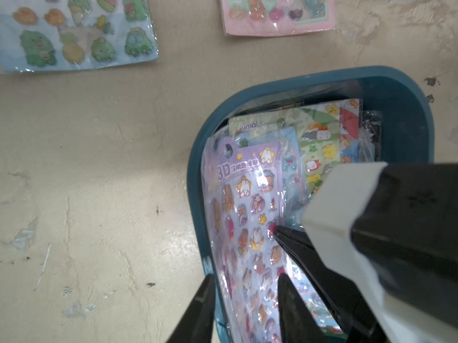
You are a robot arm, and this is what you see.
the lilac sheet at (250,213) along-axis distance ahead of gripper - 0.062 meters
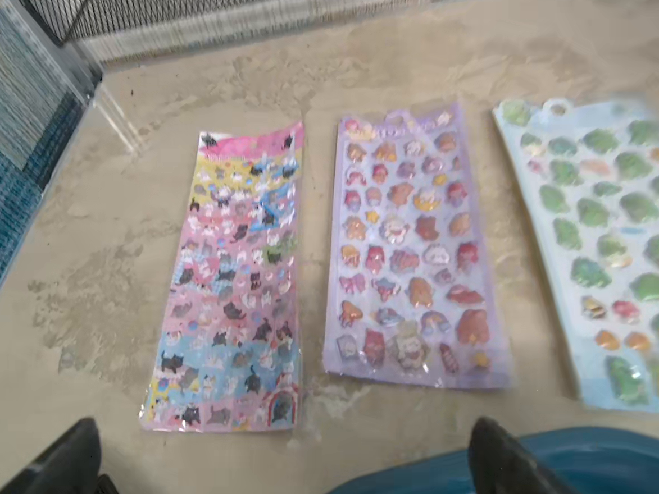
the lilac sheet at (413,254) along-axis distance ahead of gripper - 0.142 meters
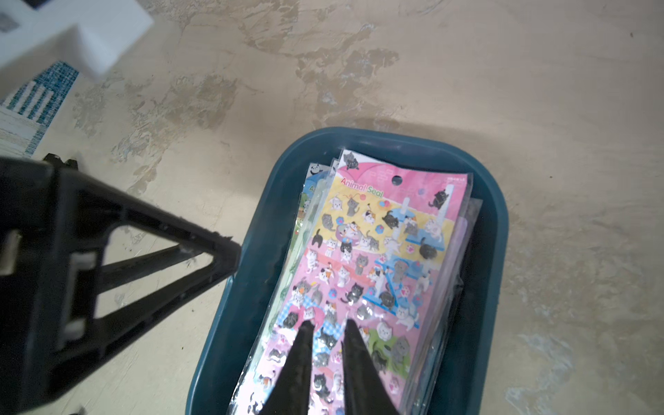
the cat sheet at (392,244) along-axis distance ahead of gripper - 0.080 meters
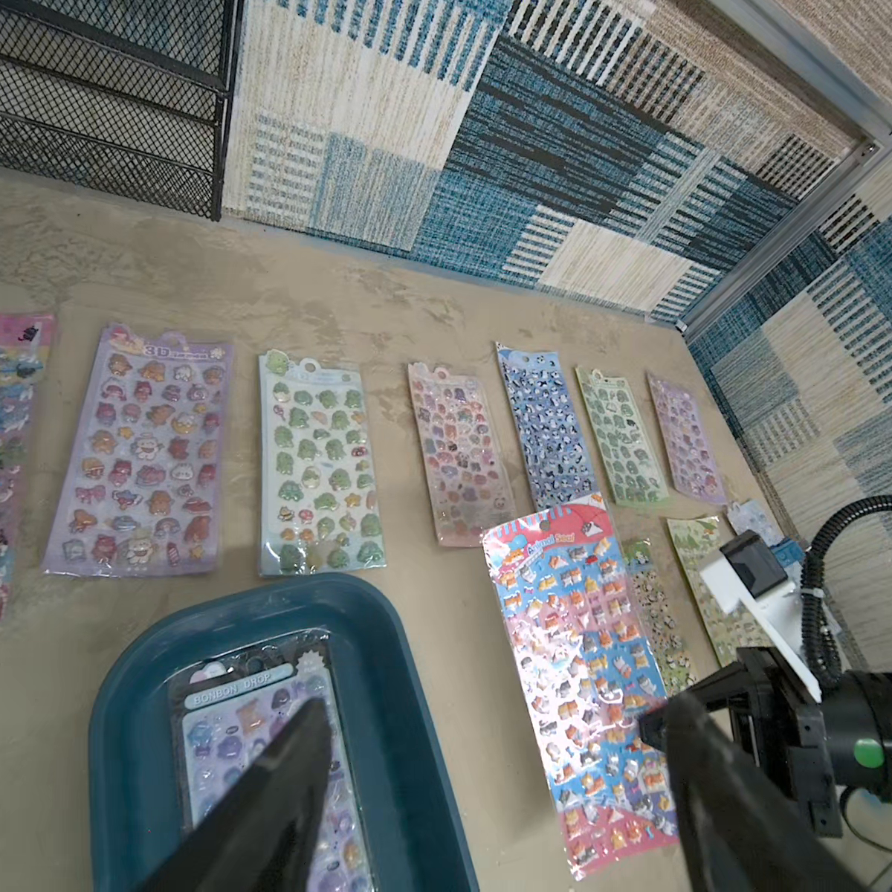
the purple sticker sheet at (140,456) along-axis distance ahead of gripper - 0.257 meters
